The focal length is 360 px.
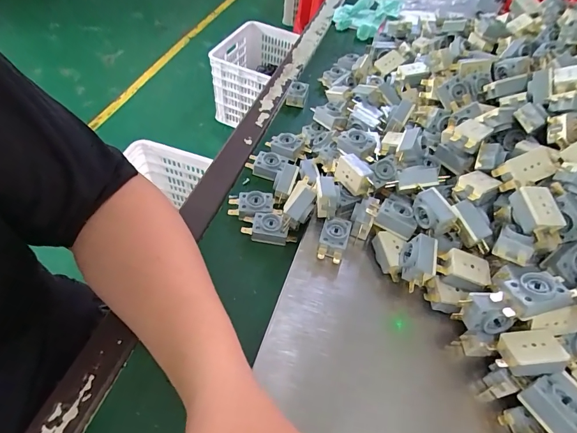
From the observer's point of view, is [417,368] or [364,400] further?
[417,368]

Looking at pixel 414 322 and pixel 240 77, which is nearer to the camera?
pixel 414 322

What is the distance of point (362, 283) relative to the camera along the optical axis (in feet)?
1.096

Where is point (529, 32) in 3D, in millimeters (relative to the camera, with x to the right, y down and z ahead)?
(320, -245, 479)

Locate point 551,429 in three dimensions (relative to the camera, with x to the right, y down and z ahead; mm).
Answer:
(179, 145, 245)

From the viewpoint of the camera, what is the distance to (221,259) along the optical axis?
1.210 ft

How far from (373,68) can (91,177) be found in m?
0.412

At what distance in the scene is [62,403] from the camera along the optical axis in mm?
274

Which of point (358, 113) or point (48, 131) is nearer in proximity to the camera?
point (48, 131)

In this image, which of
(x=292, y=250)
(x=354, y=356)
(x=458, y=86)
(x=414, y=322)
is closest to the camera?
(x=354, y=356)

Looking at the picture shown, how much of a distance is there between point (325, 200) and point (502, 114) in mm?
200

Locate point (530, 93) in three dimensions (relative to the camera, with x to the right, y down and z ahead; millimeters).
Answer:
(257, -131, 383)

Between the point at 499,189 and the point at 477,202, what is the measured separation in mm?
32

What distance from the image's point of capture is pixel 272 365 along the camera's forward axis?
11.11 inches

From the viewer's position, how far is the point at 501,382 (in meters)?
0.275

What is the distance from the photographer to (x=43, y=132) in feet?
0.819

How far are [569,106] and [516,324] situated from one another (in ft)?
0.709

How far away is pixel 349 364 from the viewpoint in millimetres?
290

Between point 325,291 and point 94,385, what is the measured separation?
0.203m

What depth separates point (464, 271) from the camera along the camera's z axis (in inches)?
11.91

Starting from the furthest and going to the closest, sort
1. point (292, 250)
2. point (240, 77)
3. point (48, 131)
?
1. point (240, 77)
2. point (292, 250)
3. point (48, 131)

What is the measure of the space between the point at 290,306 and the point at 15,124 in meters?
0.240

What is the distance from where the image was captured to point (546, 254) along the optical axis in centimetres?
31.1
